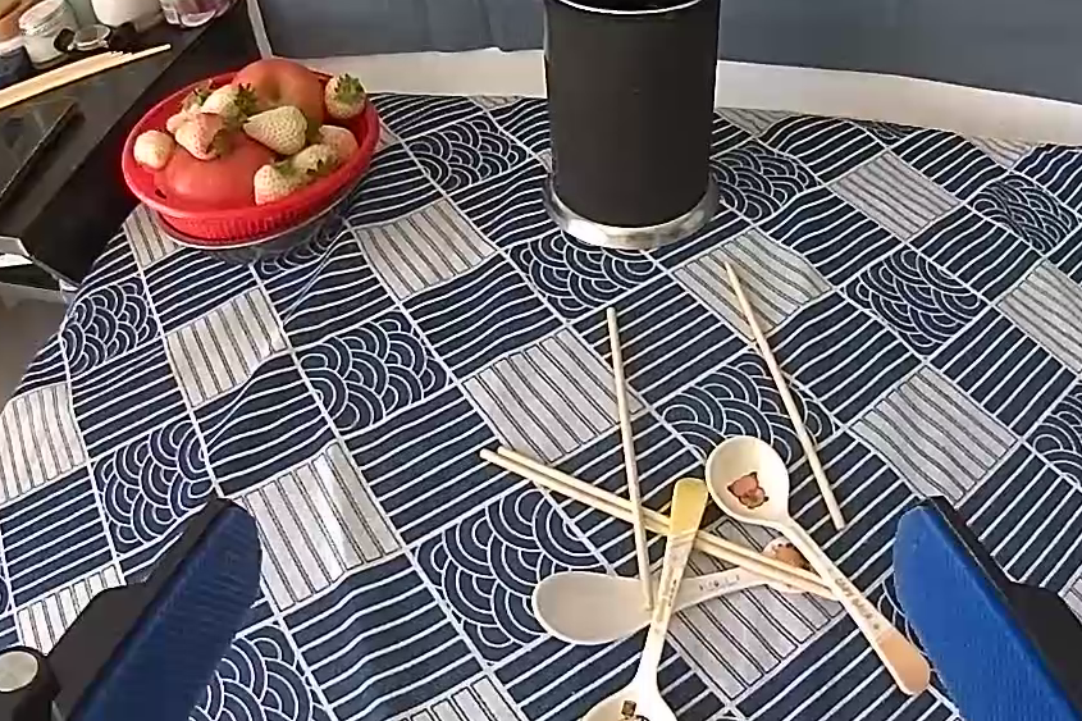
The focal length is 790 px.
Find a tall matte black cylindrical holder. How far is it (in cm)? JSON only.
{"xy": [628, 14], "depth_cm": 39.7}
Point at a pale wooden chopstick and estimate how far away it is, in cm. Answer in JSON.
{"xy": [742, 297], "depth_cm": 46.2}
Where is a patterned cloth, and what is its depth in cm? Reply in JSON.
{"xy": [1076, 343], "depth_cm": 42.1}
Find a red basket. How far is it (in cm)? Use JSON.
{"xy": [201, 222], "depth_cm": 44.0}
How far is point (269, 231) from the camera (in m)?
0.458
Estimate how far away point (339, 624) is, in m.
0.330
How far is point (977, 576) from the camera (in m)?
0.086
